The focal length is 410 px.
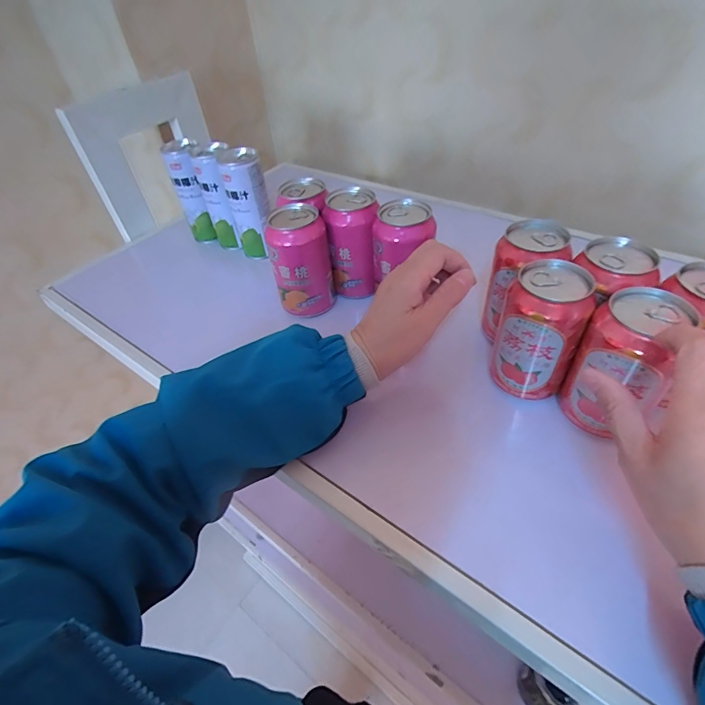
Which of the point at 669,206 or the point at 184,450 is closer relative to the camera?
the point at 184,450

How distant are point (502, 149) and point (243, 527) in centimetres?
100.4

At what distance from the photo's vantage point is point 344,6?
2.010ft

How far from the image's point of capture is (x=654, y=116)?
0.479 metres

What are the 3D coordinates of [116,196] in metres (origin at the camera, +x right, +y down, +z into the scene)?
(-0.409, -0.271, 0.714)

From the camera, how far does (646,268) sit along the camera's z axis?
0.321m

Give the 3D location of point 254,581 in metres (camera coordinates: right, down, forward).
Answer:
(-0.323, 0.755, 1.357)

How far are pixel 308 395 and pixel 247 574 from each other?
4.251 ft

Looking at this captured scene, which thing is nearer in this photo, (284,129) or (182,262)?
(182,262)

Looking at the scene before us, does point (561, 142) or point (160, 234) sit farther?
point (160, 234)

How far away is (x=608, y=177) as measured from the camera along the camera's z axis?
541 mm

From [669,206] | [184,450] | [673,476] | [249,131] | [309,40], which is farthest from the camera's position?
[249,131]

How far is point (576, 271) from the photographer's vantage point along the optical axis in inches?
12.53

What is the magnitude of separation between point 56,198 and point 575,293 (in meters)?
0.838

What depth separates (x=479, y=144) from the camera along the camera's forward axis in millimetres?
618

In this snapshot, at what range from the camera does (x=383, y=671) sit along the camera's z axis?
1037 mm

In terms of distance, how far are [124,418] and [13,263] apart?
28.06 inches

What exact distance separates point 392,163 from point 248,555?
3.969 ft

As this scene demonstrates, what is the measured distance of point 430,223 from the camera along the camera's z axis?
1.319ft

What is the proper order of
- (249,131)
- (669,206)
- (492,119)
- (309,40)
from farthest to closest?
1. (249,131)
2. (309,40)
3. (492,119)
4. (669,206)

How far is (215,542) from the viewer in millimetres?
1357

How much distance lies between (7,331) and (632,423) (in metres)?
1.091

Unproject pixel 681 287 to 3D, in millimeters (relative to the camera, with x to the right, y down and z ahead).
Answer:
(242, -48, 303)
